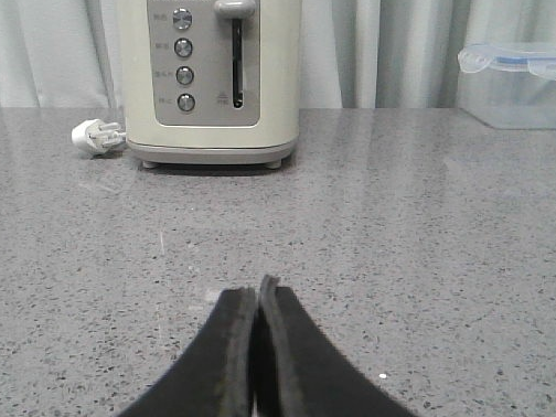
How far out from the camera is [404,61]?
0.69 meters

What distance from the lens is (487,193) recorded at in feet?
1.39

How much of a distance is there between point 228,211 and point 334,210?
76mm

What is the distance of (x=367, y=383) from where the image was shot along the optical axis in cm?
8.0

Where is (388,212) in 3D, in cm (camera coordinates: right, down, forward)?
(7.9, 0.3, 38.8)

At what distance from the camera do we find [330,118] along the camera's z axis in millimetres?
636

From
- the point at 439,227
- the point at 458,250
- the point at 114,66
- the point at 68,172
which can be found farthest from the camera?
the point at 114,66

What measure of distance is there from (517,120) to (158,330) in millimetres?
476

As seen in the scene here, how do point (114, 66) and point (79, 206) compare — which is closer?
point (79, 206)

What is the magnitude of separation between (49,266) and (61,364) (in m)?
0.09

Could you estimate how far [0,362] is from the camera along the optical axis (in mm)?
235

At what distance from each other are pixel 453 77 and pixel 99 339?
0.60 m

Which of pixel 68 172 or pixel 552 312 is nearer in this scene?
pixel 552 312

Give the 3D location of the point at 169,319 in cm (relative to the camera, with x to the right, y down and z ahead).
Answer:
(-5.4, 5.5, 26.6)

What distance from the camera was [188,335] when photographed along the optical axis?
0.836 ft

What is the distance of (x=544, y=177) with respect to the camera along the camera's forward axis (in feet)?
1.50

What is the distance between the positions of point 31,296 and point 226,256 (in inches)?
4.28

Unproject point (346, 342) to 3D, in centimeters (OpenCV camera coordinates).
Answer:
(3.2, 6.2, 25.3)

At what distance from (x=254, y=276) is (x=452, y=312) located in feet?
0.34

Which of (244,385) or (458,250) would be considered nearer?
(244,385)

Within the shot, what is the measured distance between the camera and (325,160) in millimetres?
494

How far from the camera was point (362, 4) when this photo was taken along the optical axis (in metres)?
0.65

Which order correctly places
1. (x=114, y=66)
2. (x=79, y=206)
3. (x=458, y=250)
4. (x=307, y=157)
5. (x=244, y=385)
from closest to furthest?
1. (x=244, y=385)
2. (x=458, y=250)
3. (x=79, y=206)
4. (x=307, y=157)
5. (x=114, y=66)
